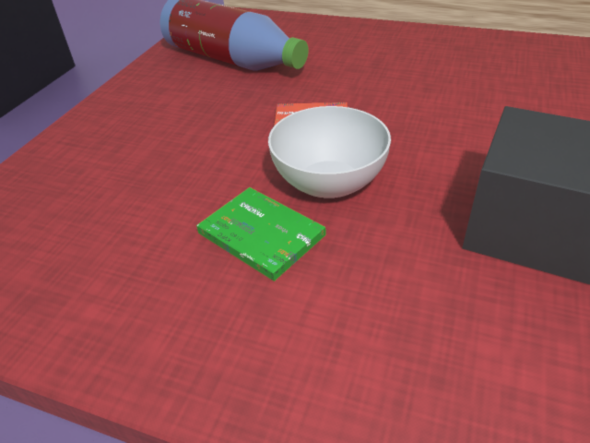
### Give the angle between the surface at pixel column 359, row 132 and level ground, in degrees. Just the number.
67

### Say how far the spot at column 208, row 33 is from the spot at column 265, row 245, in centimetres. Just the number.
32

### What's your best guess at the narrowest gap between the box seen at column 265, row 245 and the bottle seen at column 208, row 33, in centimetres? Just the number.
19

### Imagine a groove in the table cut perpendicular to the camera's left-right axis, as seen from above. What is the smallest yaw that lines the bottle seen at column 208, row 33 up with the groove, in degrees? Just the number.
51

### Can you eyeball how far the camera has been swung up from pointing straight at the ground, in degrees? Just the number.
48

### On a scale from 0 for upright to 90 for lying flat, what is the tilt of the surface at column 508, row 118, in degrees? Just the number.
90

